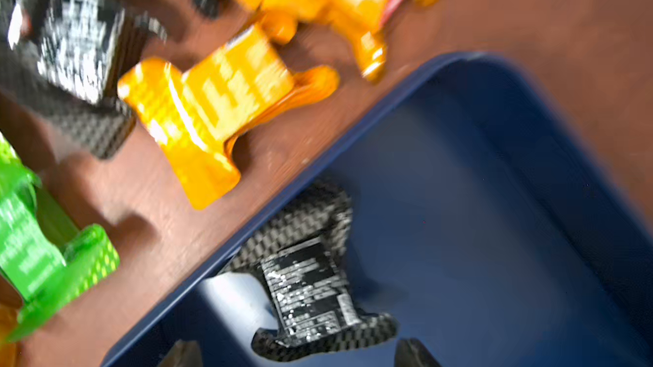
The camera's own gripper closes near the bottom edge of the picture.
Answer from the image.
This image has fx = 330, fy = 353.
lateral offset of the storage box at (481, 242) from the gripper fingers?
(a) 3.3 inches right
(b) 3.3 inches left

a

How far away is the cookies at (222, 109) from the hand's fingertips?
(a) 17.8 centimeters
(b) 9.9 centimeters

b

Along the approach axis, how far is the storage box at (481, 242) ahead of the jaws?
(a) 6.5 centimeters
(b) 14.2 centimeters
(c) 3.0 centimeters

a

